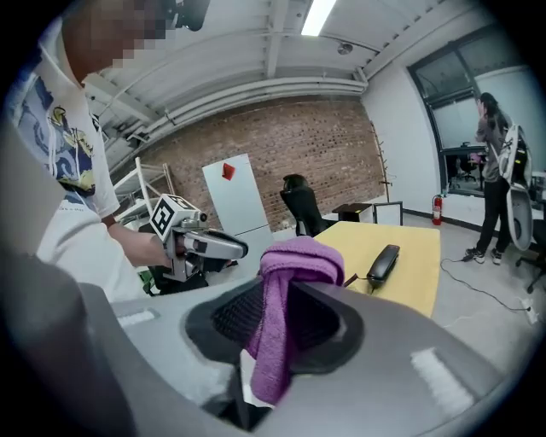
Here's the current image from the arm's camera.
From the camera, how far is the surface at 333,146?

Somewhere near 75.2in.

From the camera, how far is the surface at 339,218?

Somewhere near 50.3in.

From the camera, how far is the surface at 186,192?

Somewhere near 70.1in.

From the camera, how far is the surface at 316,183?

Somewhere near 79.1in.

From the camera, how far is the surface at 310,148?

Somewhere near 74.2in.

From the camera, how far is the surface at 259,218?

Somewhere near 55.9in.

